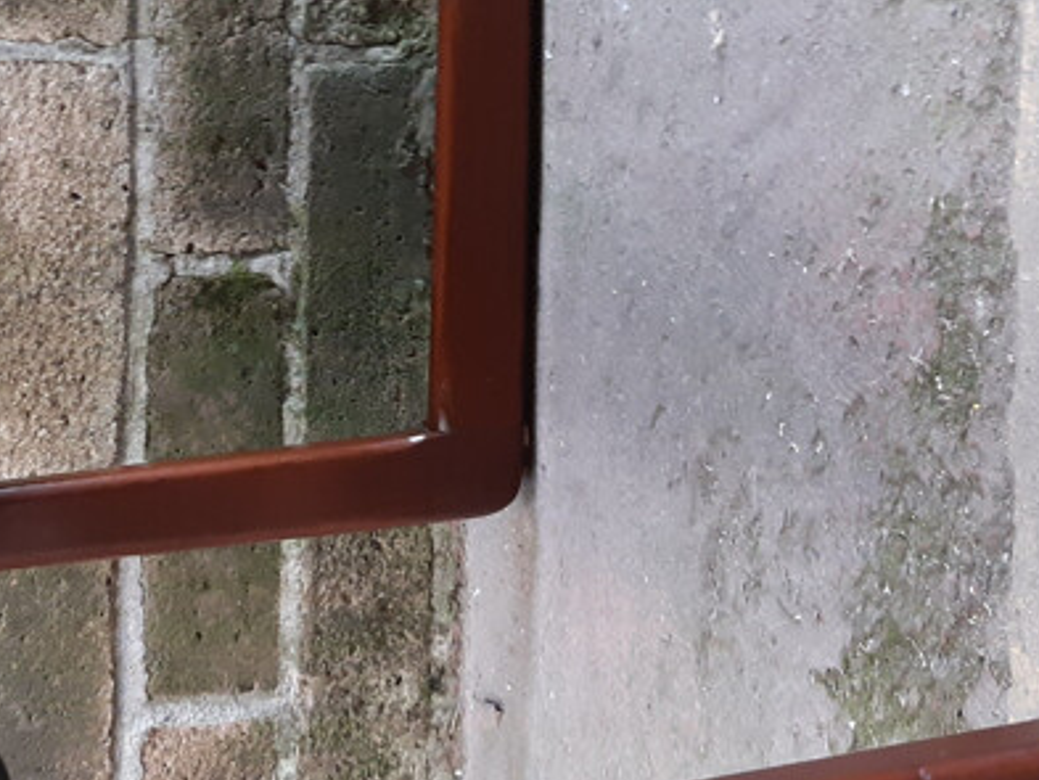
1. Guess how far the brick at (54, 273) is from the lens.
About 1.33 m
